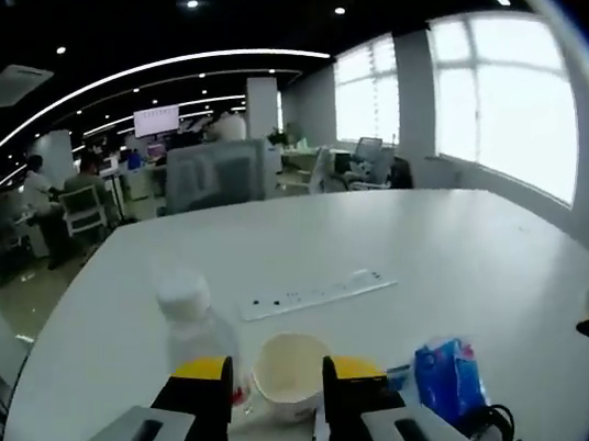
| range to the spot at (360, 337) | 27.4 cm |
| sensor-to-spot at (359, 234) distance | 53.9 cm |
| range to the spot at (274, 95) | 468.0 cm |
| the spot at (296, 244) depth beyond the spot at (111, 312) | 18.9 cm |
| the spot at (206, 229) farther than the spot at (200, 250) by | 11.1 cm |
